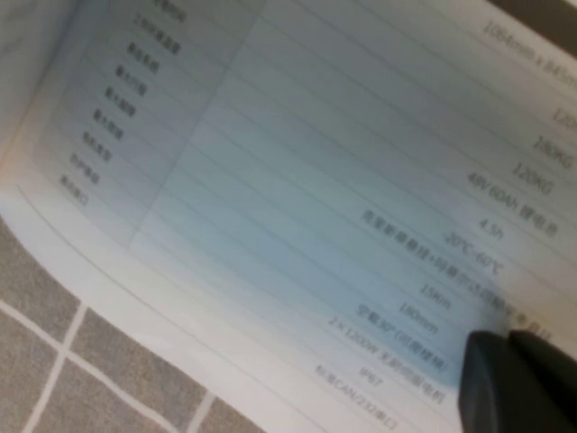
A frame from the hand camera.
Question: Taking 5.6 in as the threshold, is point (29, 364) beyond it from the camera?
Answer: yes

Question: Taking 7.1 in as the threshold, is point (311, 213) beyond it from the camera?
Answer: no

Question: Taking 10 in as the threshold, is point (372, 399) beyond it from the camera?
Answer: no

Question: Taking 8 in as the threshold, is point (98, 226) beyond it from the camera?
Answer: no

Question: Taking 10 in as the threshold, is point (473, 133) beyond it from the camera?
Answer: no

